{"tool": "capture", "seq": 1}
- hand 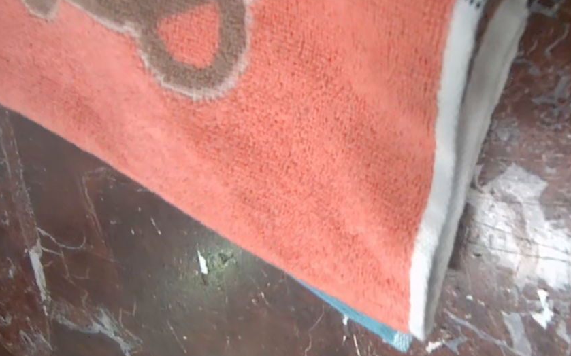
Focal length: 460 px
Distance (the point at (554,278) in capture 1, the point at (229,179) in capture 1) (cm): 11
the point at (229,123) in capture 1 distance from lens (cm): 15
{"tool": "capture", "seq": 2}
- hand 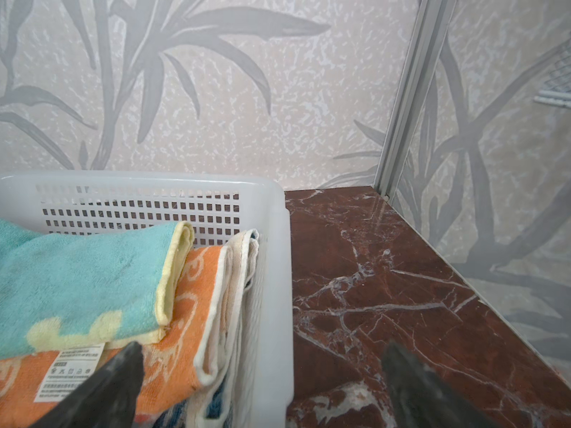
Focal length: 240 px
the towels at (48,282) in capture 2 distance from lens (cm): 19
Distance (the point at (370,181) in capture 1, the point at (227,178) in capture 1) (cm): 5
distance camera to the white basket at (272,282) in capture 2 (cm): 16
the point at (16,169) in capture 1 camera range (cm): 29
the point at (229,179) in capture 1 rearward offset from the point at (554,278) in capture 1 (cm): 3
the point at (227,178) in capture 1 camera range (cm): 16
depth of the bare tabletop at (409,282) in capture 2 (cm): 31
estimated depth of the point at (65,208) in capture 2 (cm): 28
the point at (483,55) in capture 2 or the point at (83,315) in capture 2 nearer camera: point at (83,315) in capture 2
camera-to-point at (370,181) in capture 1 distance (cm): 12
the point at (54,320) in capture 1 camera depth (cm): 33
